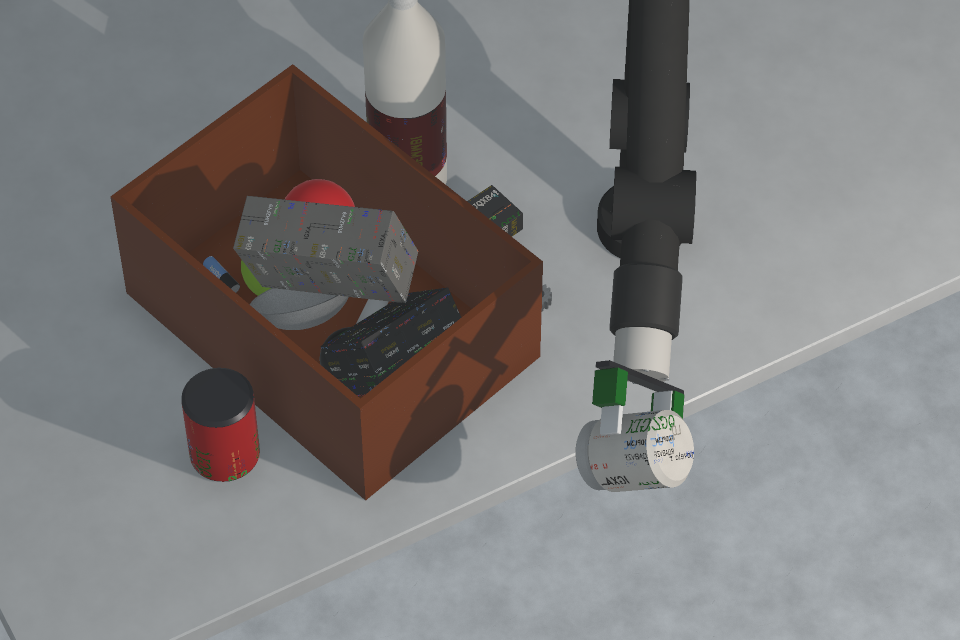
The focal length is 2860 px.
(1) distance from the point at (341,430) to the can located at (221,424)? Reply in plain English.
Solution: They're about 0.12 meters apart.
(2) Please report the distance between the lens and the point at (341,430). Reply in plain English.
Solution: That's 2.91 meters.
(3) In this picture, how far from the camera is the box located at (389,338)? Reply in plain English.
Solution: About 2.94 meters.
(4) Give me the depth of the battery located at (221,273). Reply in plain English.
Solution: That's 3.13 meters.
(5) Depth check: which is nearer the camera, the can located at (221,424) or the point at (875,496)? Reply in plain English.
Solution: The can located at (221,424).
